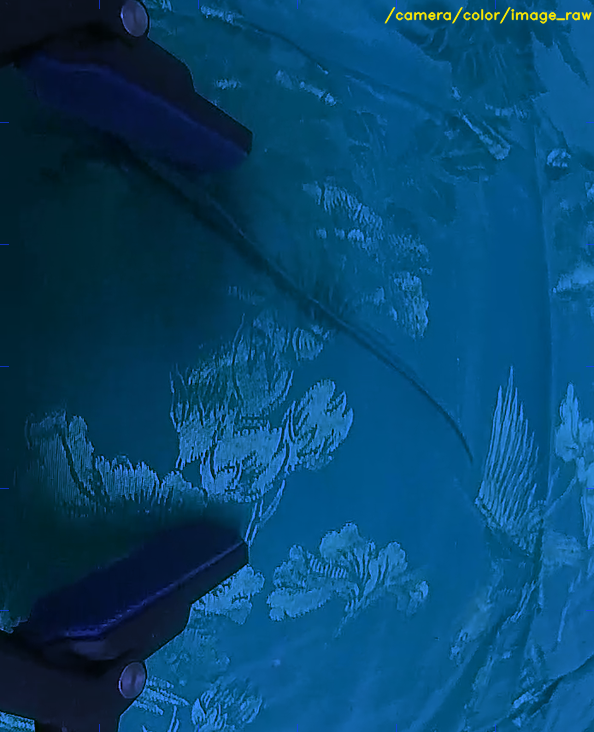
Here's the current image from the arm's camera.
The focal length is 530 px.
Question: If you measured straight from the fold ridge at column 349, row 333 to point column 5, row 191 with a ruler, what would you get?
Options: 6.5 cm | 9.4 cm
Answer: 9.4 cm

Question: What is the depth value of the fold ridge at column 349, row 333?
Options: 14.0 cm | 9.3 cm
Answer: 14.0 cm

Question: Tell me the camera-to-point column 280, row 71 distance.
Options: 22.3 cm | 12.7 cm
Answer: 12.7 cm

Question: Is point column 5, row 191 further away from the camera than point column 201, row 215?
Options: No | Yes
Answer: No

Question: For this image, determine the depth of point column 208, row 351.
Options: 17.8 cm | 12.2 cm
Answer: 12.2 cm

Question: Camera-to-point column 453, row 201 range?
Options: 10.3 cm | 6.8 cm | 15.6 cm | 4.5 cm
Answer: 15.6 cm

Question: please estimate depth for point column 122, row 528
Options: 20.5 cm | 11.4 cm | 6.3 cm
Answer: 11.4 cm

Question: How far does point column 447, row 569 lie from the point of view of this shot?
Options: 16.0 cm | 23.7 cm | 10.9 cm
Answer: 16.0 cm

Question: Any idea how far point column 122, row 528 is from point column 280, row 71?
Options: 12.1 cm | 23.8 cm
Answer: 12.1 cm

